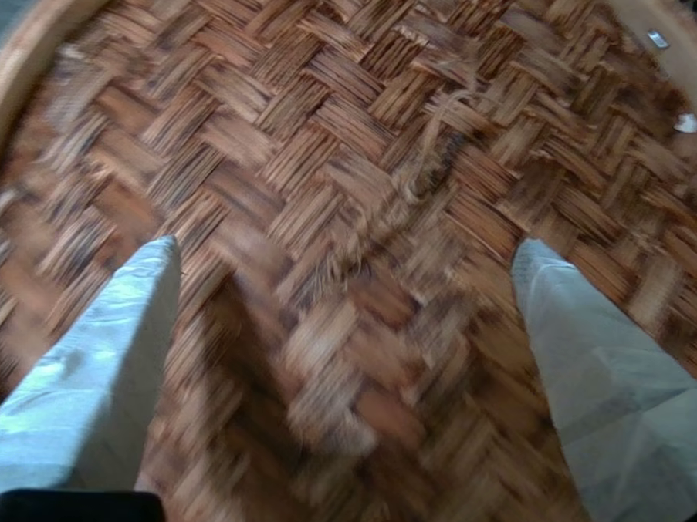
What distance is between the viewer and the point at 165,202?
0.152 meters

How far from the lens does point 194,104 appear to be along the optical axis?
0.158m

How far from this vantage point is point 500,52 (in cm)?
16.8

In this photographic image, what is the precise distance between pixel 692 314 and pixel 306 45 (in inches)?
5.72

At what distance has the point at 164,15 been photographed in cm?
16.1

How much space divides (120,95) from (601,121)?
0.156 m

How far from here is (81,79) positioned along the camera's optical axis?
0.157 meters

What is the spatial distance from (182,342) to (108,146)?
6.8cm

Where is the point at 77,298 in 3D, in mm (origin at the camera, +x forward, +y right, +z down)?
(146, -84, 11)

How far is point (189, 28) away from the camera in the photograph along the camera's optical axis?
0.529 feet

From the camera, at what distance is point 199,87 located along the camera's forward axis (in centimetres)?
15.8

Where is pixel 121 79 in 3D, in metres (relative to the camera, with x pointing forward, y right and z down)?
(0.158, -0.075, -0.060)

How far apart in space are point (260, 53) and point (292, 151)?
0.117ft

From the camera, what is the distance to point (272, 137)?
157mm

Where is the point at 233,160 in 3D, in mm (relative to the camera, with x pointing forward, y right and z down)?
(155, -37, -32)

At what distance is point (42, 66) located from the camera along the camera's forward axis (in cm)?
15.5

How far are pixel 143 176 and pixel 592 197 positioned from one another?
141 millimetres
